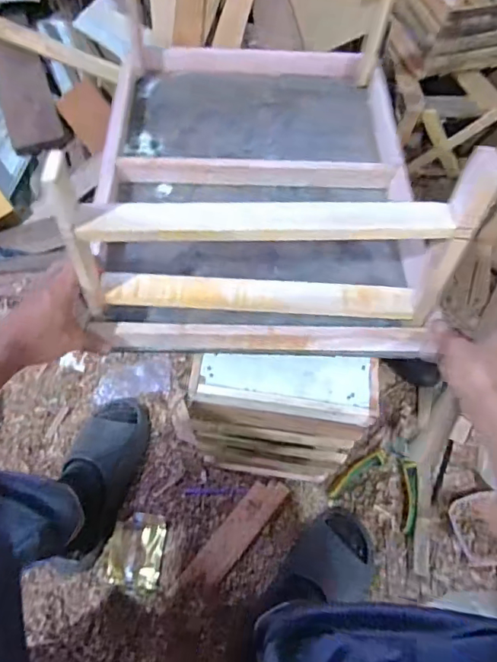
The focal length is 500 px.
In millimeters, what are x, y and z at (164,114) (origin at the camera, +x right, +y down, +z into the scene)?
(-124, -314, 707)

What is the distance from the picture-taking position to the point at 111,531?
72.4 centimetres

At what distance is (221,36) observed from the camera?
1034 millimetres

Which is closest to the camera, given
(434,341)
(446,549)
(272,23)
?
(434,341)

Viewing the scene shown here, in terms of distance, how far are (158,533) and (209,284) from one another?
0.419m

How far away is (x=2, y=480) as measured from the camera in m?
0.493

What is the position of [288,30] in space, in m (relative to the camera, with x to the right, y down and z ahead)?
(0.083, -0.644, 1.060)

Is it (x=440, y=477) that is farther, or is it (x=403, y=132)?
(x=403, y=132)

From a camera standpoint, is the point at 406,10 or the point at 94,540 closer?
the point at 94,540

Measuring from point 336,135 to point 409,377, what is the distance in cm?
41.3

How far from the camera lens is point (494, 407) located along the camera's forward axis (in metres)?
0.395

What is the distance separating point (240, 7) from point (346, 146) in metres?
0.608

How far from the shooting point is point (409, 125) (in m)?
0.971

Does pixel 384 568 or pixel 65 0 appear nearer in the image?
pixel 384 568

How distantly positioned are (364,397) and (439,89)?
2.677ft

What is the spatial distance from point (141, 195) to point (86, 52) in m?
0.600

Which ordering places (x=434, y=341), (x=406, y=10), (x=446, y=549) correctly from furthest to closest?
(x=406, y=10)
(x=446, y=549)
(x=434, y=341)

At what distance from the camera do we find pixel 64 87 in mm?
994

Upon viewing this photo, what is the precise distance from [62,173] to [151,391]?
0.503 meters

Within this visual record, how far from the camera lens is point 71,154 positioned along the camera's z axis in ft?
3.268

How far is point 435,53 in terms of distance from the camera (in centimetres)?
91.9

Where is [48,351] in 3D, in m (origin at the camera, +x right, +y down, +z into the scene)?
(-0.180, 0.018, 0.433)

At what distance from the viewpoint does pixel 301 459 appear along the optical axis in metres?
0.704
